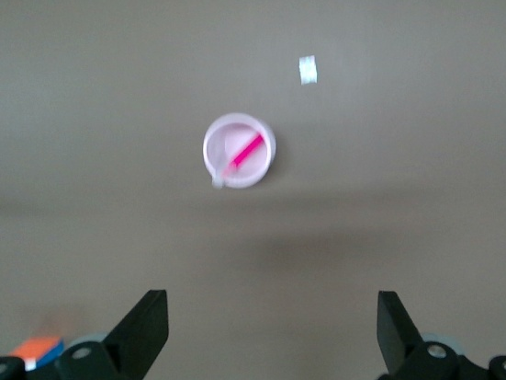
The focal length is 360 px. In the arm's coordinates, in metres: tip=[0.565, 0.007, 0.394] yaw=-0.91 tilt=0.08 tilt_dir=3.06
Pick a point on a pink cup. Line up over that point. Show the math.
Pink cup: pixel (237, 151)
Where the gripper would land: (304, 166)
Error right in the image ≈ -0.098 m
Error up in the image ≈ 0.028 m
Image right, in the arm's axes = (cos(yaw), sin(yaw)) = (cos(-0.91), sin(-0.91)) = (0.614, -0.790)
Image up, in the arm's axes = (-sin(yaw), cos(yaw)) = (0.790, 0.614)
Move = error right × image right + error up × image up = -0.098 × (0.614, -0.790) + 0.028 × (0.790, 0.614) = (-0.038, 0.095) m
Target = tip + move = (0.565, 0.007) + (-0.038, 0.095) = (0.527, 0.102) m
Distance to move = √((-0.038)² + 0.095²) = 0.102 m
Lined up already (within 0.02 m)? 0.102 ≥ 0.02, so no
